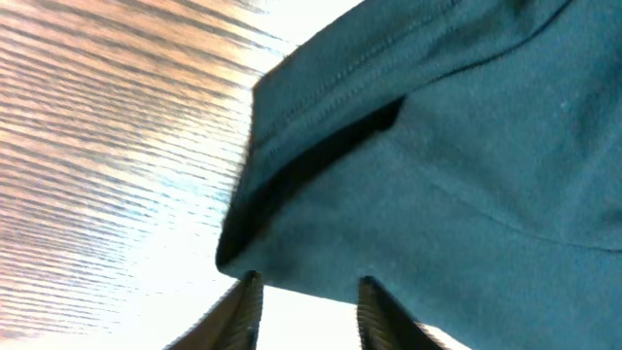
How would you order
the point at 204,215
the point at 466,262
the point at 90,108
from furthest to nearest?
1. the point at 466,262
2. the point at 204,215
3. the point at 90,108

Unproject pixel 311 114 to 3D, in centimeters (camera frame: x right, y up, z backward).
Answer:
(0.0, 2.4, -12.4)

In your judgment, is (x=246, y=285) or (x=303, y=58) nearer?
(x=246, y=285)

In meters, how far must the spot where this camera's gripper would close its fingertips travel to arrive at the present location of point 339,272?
0.060

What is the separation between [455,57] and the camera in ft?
0.406

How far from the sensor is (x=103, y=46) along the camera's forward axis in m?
0.110

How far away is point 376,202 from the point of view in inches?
5.59

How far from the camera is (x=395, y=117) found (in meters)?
0.132

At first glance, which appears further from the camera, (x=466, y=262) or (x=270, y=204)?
(x=466, y=262)

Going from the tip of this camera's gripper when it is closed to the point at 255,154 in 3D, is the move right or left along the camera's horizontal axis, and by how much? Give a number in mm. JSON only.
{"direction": "left", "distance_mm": 23}

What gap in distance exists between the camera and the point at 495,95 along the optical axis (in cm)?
13.4

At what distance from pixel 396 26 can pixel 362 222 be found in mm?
82

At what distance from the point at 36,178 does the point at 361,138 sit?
129mm

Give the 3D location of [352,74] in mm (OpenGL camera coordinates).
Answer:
(15, 39, -121)

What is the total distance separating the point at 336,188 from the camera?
137mm

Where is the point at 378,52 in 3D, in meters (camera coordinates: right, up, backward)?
(0.025, 0.047, -0.120)

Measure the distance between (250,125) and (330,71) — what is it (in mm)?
39

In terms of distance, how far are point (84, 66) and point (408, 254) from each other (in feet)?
0.512

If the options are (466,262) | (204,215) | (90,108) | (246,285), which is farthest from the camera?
(466,262)

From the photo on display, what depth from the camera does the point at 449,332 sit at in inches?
6.94

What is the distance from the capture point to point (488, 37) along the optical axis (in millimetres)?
123

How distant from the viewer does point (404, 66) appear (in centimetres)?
12.2

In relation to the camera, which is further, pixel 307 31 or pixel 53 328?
pixel 53 328

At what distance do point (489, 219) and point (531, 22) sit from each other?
88mm

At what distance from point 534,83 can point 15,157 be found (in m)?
0.210

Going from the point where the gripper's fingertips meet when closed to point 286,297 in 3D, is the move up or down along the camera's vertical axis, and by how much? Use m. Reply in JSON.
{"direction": "down", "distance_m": 0.029}

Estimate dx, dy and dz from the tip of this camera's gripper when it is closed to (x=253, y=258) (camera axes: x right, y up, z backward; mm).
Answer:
(-26, -3, -47)
